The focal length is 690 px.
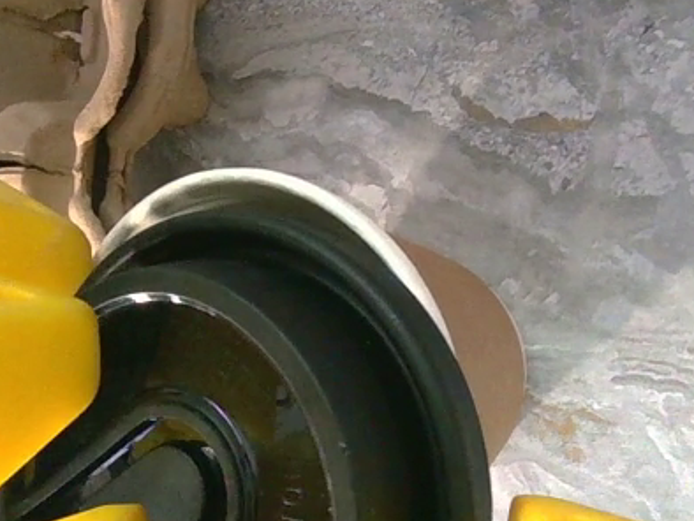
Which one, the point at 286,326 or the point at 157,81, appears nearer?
the point at 286,326

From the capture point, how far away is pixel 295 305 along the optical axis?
0.093 m

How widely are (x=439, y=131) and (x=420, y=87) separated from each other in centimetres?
1.5

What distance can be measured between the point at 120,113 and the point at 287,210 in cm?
10.7

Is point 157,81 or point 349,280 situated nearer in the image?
point 349,280

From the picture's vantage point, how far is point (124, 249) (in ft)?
0.407

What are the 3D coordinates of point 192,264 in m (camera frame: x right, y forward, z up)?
(-0.023, 0.100, -0.001)

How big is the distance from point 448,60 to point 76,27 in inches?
5.68

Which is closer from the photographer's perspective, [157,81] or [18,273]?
[18,273]

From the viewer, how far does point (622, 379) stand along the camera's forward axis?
175 mm

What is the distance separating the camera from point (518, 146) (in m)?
0.190

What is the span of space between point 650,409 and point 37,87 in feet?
0.742

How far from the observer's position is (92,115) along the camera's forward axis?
188 millimetres

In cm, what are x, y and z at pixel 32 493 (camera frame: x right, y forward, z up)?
(-5.2, 11.0, -3.8)

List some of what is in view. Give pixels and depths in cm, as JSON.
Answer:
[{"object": "lid", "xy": [286, 433], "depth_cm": 9.1}]

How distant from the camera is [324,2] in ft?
0.727

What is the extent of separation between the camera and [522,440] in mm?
187

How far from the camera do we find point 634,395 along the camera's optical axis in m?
0.174
